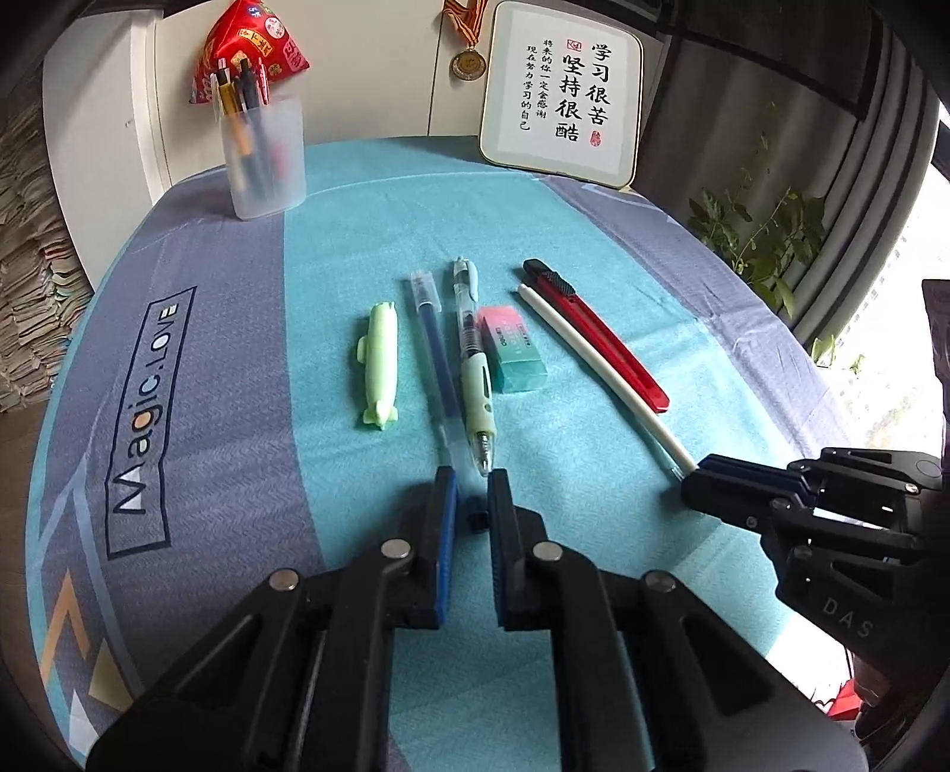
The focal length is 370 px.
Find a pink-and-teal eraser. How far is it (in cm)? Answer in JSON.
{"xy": [512, 351], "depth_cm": 15.8}
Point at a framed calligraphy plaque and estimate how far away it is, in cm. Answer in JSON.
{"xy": [561, 95], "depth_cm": 30.9}
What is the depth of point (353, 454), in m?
0.13
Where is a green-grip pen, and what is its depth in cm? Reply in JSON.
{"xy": [475, 380], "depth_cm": 14.5}
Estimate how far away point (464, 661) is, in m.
0.09
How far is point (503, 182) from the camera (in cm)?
31.3
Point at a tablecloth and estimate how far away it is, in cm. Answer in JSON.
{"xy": [369, 196], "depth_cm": 26.3}
